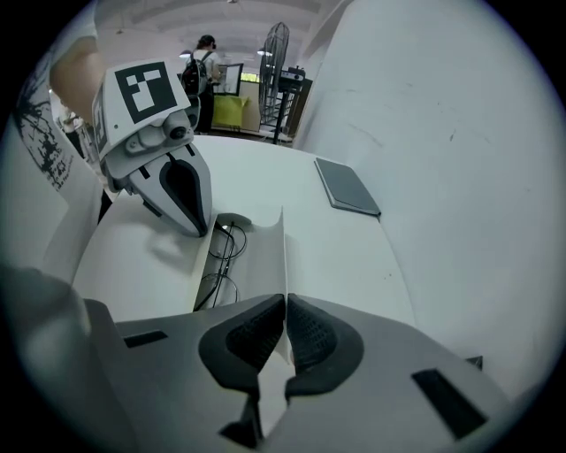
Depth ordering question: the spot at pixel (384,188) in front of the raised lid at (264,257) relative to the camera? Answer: No.
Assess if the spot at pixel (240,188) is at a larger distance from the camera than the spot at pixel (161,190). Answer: Yes.
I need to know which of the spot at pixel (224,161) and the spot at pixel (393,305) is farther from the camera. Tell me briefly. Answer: The spot at pixel (224,161).
